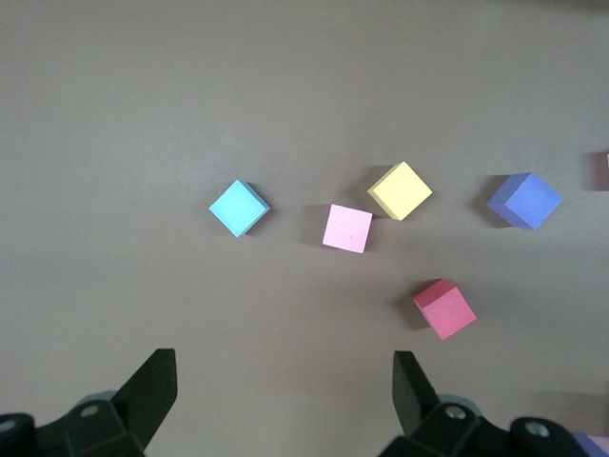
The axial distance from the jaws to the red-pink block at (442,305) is 375 millimeters.
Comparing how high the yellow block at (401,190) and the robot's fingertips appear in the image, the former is higher.
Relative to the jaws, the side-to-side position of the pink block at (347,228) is 68 millimeters to the right.
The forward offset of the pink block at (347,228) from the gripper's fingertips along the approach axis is 375 millimeters.
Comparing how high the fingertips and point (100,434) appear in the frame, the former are higher.
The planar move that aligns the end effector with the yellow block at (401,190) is 143 millimeters to the right and 89 millimeters up.
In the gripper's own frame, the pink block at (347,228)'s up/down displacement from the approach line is 36 millimeters up.
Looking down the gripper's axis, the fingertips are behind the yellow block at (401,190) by 372 millimeters.
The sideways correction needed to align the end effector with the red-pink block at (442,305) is 210 millimeters to the right.
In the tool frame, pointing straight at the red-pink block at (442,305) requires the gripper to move down.
